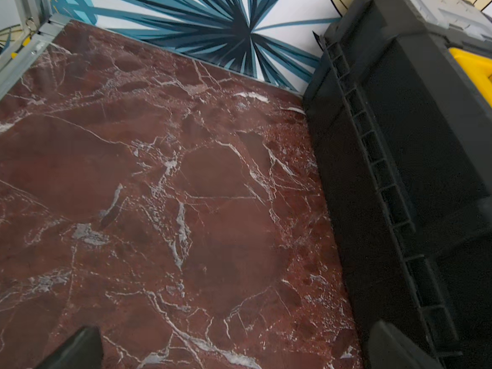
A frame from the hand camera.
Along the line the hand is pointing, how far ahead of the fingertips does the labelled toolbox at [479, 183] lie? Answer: 3.9 in
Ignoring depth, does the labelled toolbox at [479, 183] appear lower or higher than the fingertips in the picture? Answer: higher
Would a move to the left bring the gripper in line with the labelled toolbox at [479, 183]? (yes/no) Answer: no
